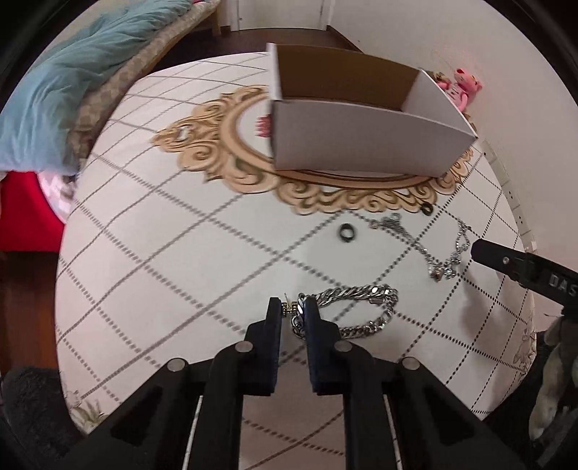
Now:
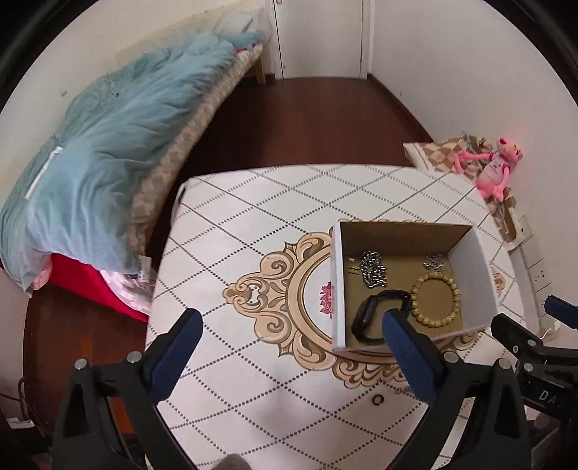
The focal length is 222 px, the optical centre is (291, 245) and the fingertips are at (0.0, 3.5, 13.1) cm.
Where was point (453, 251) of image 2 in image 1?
[407, 103]
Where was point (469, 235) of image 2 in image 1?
[419, 79]
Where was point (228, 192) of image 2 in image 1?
[171, 76]
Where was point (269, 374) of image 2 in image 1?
[191, 205]
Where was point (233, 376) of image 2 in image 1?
[148, 219]
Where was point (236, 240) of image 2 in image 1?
[172, 101]
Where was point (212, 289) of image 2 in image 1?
[141, 140]
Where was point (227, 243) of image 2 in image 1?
[163, 105]
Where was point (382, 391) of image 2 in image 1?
[351, 221]
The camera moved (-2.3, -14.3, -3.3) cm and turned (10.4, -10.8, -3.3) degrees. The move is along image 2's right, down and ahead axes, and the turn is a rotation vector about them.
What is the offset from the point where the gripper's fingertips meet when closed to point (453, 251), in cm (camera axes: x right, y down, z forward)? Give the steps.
In image 1: (407, 103)
Lens distortion: too large to triangulate
Estimated depth ≈ 23.9 cm
Right of the camera ≈ 21.8 cm
Down from the camera ≈ 0.8 cm
From the fingertips = (right, down, depth) − fingertips = (21.8, 0.8, 23.9) − (0.0, 3.5, 13.1) = (21.8, -2.7, 10.8) cm
If I closed now, would that point be between the fingertips? no
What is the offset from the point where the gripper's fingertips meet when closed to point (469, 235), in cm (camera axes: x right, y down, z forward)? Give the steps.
In image 1: (419, 79)
Lens distortion: too large to triangulate
Estimated depth ≈ 20.5 cm
Right of the camera ≈ 21.7 cm
Down from the camera ≈ -1.2 cm
From the fingertips = (right, down, depth) − fingertips = (21.7, -1.2, 20.5) − (0.0, 3.5, 13.1) = (21.7, -4.7, 7.4) cm
If I closed now, would that point be between the fingertips? no
